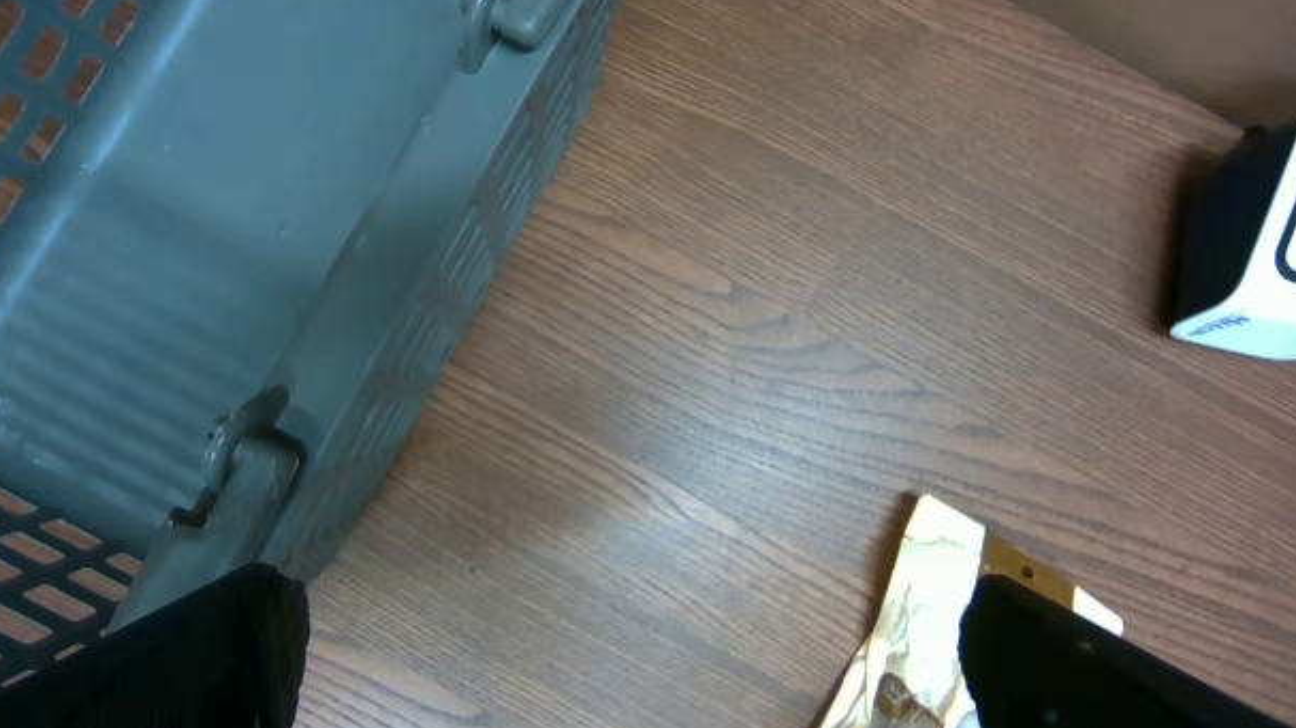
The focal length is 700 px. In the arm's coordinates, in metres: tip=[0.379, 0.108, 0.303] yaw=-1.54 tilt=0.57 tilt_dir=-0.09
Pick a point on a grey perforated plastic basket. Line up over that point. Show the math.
Grey perforated plastic basket: pixel (253, 148)
Where the gripper would land: (583, 475)
Offset right in the image: about -0.195 m
Offset up in the image: about 0.186 m
Image right, in the arm's axes = (cos(yaw), sin(yaw)) = (cos(-1.54), sin(-1.54)) = (0.031, -1.000)
Image up, in the arm's axes = (-sin(yaw), cos(yaw)) = (1.000, 0.031)
Move = offset right * image right + offset up * image up = -0.195 * (0.031, -1.000) + 0.186 * (1.000, 0.031) = (0.180, 0.201) m
New position = tip + move = (0.379, 0.108) + (0.180, 0.201) = (0.559, 0.309) m
Distance to move = sqrt(0.180^2 + 0.201^2) = 0.270 m
Lined up to begin with (within 0.02 m)? 0.270 >= 0.02, so no
